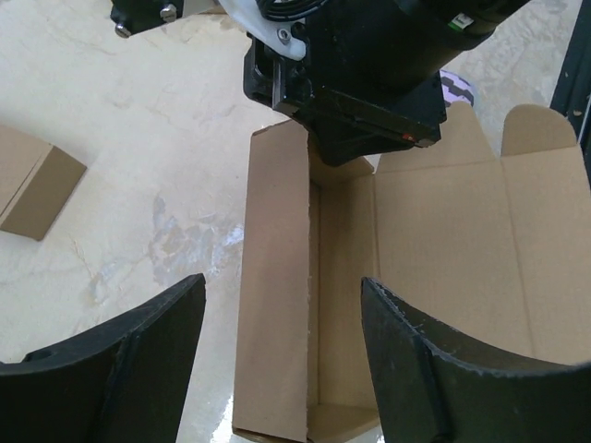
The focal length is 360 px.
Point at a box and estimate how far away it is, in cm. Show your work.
Position in the image: (40, 175)
Endpoints: (9, 232), (45, 142)
Size in pixels = sqrt((45 - 9)**2 + (232 - 142)**2) = 97 px
True size ~ 9.1 cm
Depth = focal length * true size / size in pixels = 360 * 9.1 / 97 = 33.8 cm
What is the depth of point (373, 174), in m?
0.29
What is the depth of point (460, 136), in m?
0.27
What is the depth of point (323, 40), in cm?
14.1
